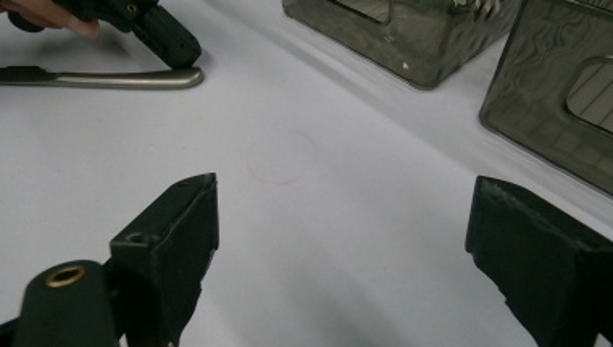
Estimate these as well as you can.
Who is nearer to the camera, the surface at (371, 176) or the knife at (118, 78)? The surface at (371, 176).
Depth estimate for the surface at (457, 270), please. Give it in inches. 5.8 inches.
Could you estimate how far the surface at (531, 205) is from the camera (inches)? 3.0 inches.
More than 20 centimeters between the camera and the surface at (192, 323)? No.
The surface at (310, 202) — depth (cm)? 17.6 centimeters.
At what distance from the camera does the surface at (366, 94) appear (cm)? 21.9 centimeters.
